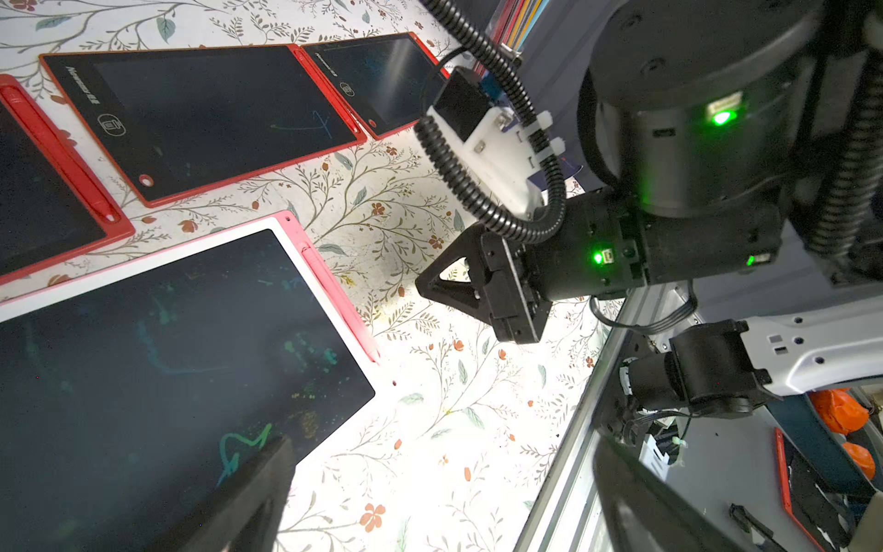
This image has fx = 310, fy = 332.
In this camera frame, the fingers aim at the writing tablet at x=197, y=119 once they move up.
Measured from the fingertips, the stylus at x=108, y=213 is 0.28 m away.
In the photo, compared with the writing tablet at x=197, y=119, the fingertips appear lower.
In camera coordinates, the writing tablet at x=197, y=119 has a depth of 0.28 m.
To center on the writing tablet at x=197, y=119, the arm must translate left.
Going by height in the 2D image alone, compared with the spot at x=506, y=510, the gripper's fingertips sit higher.
